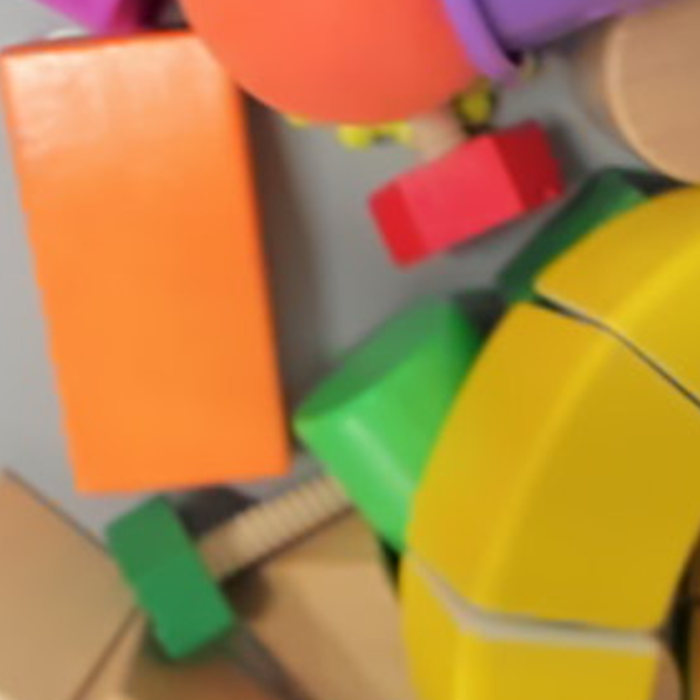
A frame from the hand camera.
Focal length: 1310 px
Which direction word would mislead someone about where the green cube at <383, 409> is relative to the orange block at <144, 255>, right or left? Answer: left
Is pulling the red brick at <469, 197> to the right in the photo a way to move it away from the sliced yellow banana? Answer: no
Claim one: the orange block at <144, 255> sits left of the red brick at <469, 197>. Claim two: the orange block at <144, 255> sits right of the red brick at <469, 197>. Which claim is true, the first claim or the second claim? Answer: the first claim
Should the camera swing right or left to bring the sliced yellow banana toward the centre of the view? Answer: right
